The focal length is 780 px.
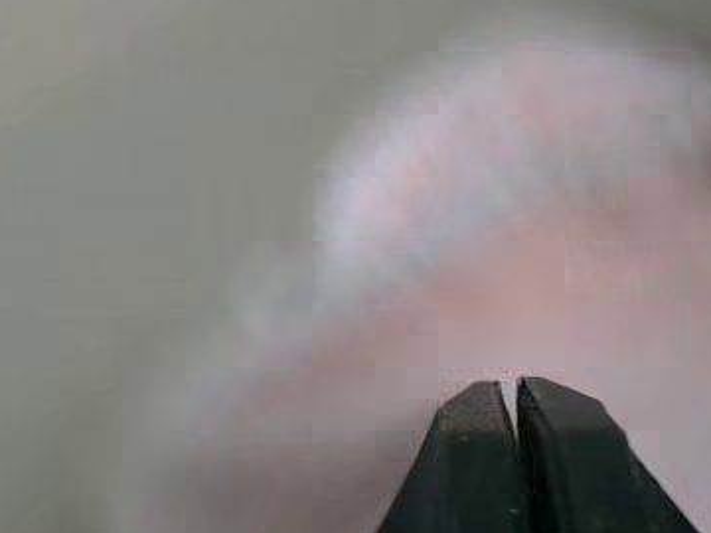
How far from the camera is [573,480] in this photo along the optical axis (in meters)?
0.068

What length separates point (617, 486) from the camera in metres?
0.067

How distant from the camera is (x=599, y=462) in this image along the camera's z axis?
0.070 m

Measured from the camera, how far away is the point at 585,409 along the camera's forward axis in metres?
0.082

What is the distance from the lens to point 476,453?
0.243ft

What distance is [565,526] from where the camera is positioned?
0.208 ft

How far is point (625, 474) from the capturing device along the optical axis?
0.069 m
